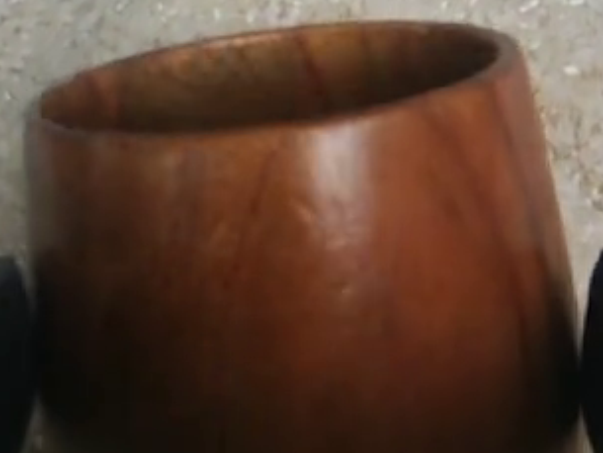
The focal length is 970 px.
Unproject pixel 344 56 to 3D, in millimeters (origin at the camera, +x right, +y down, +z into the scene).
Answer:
(7, -25, 143)

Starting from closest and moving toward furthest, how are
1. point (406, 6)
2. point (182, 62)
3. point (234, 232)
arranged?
point (234, 232) < point (182, 62) < point (406, 6)

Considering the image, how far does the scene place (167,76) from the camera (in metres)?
0.143

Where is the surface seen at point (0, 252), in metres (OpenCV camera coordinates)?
(-0.053, 0.004, 0.174)

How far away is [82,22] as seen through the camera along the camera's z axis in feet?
0.637

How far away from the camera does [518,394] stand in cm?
10.7

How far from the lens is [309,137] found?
0.094 m

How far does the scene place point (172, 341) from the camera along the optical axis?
0.325 feet

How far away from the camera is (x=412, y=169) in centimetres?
9.7

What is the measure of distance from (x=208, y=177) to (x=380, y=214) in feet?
0.057

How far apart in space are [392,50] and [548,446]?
0.058 metres

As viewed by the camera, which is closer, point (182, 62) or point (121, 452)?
point (121, 452)

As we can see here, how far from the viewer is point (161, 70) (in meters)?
0.143

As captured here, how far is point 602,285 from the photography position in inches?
4.57

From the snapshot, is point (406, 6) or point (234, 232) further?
point (406, 6)

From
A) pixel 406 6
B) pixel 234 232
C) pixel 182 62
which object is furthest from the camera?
pixel 406 6

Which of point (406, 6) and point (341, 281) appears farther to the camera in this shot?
point (406, 6)

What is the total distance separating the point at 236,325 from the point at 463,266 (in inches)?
0.95

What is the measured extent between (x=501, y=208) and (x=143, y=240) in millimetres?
38

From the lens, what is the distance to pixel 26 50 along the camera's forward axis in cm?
19.4

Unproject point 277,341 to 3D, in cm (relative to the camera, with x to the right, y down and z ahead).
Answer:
(-0.2, 1.1, 9.6)

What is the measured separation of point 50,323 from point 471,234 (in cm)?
4.8

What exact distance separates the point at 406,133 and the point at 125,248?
1.21 inches
